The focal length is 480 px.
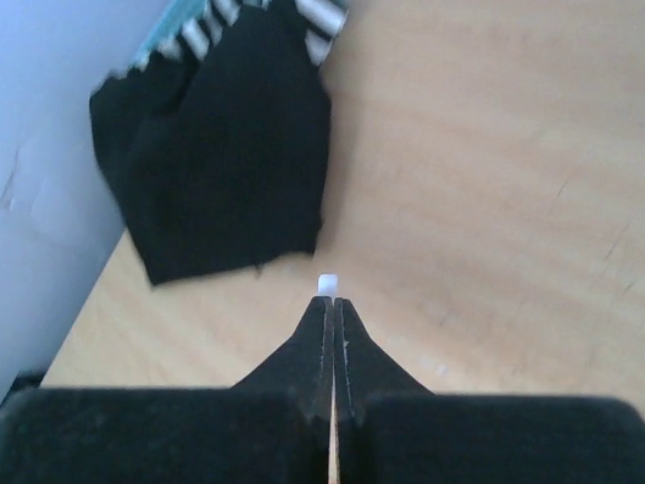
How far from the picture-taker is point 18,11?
571 millimetres

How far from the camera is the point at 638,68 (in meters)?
0.398

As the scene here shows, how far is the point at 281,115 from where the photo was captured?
507 mm

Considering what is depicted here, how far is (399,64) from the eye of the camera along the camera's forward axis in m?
0.533

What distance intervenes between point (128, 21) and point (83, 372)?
477 millimetres

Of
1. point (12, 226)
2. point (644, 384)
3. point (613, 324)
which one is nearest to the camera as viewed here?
point (644, 384)

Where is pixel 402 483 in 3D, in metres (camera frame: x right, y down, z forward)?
(0.005, 0.015, 0.029)

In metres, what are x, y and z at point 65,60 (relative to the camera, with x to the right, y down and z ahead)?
(-0.325, -0.230, 0.624)

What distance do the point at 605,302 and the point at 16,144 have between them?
67.8 cm

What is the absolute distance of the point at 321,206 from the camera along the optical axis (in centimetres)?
52.8

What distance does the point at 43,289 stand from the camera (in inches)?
27.85

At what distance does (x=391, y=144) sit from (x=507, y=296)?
0.665 ft

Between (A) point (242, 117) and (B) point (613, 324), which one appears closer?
(B) point (613, 324)

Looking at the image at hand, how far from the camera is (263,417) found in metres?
0.040

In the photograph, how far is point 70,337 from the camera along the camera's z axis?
69.3cm

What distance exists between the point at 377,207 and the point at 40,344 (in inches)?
22.40

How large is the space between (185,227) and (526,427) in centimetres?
54.7

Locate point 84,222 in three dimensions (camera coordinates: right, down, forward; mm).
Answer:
(-348, -28, 718)

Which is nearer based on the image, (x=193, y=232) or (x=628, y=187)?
(x=628, y=187)

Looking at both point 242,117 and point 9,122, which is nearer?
point 242,117

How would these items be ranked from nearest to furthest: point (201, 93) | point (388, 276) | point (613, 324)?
point (613, 324) → point (388, 276) → point (201, 93)

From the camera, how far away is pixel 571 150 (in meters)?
0.407

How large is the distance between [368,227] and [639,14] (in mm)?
311
